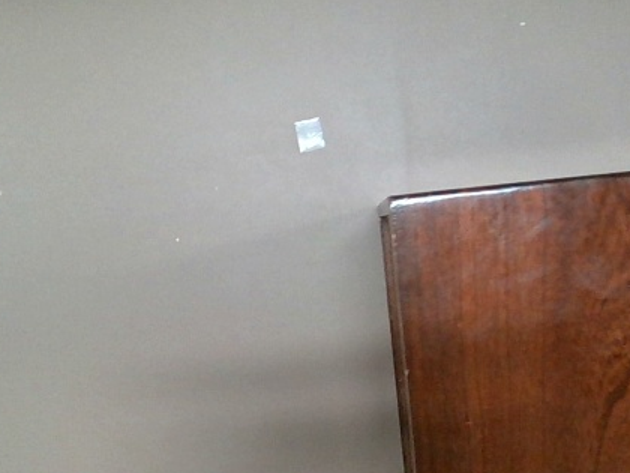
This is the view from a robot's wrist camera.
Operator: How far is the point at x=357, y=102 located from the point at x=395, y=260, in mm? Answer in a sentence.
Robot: The distance separating the point at x=357, y=102 and the point at x=395, y=260 is roughly 252 mm.
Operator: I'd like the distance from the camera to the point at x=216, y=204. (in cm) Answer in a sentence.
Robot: The distance from the camera to the point at x=216, y=204 is 58.5 cm.
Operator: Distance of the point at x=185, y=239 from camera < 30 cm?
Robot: nope
